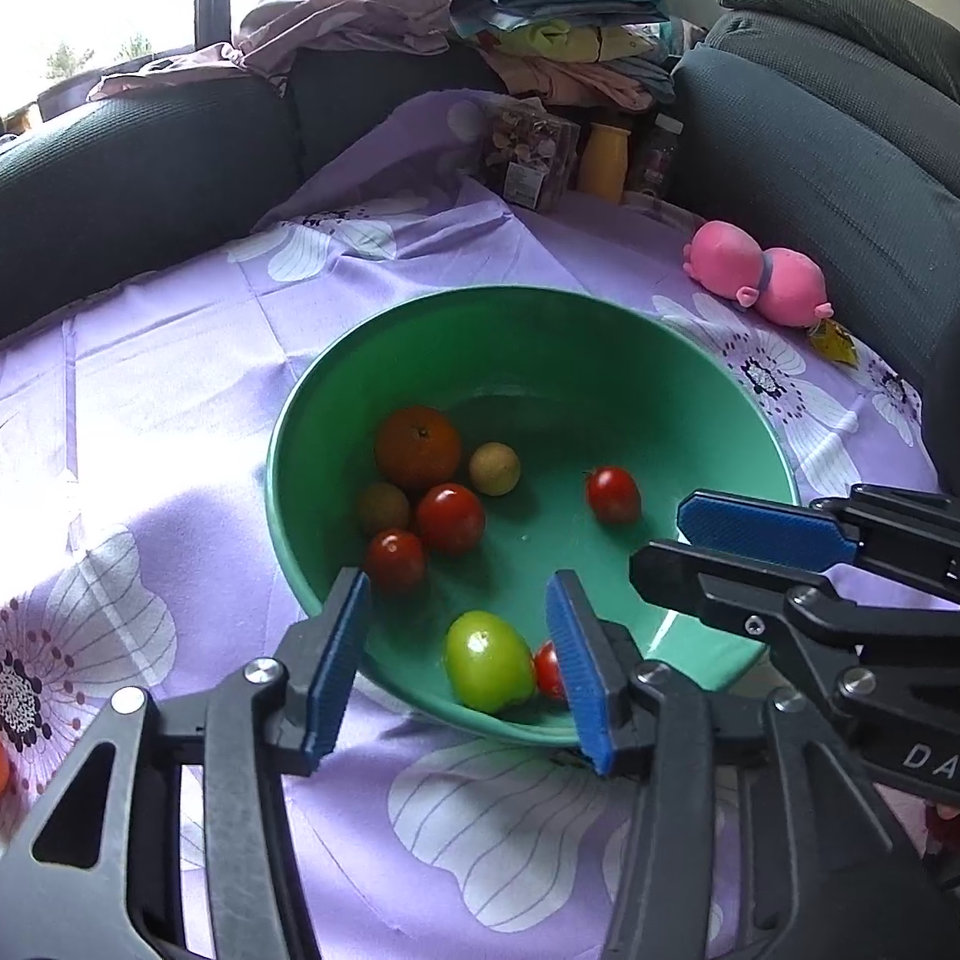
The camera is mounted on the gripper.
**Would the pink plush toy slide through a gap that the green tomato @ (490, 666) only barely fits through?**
no

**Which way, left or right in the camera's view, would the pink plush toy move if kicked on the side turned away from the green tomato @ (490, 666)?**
left

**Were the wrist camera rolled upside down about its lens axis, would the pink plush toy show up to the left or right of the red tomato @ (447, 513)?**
left

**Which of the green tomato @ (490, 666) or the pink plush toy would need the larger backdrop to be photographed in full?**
the pink plush toy

